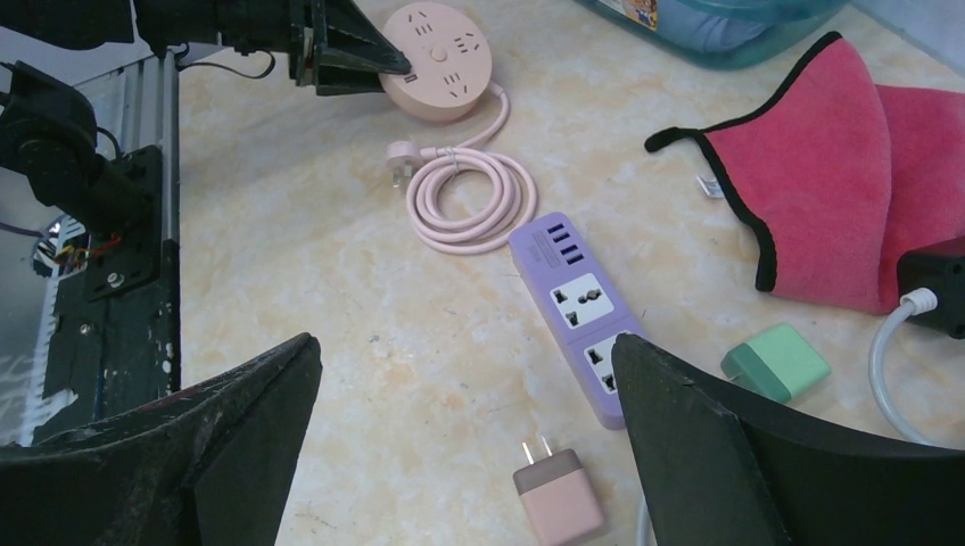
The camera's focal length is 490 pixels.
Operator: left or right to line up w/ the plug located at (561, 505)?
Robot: right
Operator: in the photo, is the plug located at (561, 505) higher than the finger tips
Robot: no
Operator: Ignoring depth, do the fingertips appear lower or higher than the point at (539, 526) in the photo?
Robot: higher
